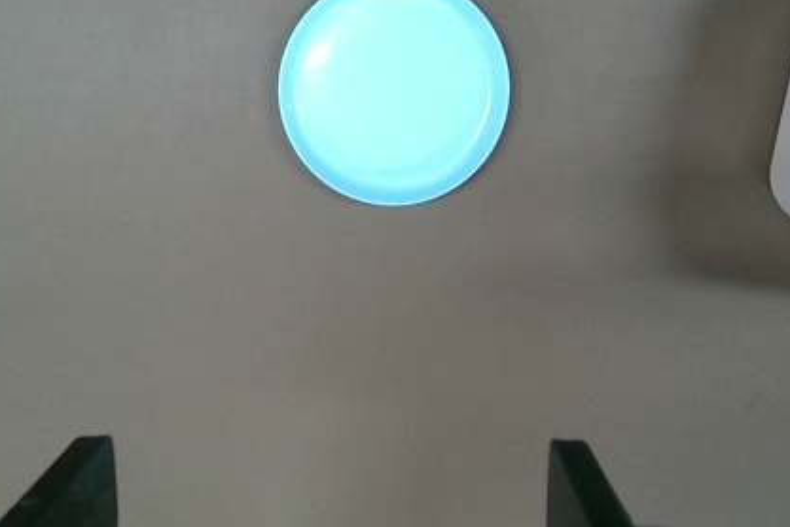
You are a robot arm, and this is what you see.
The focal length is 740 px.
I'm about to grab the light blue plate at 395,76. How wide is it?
About 18.7 cm.
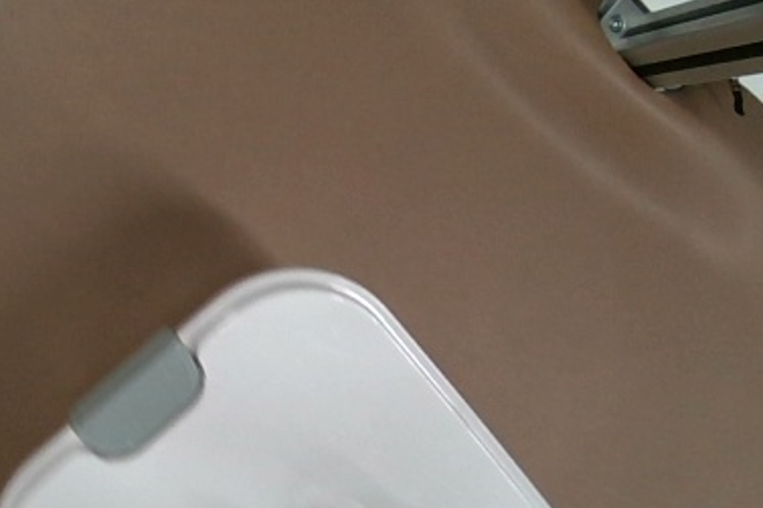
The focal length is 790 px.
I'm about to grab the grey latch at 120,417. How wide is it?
About 3.5 cm.
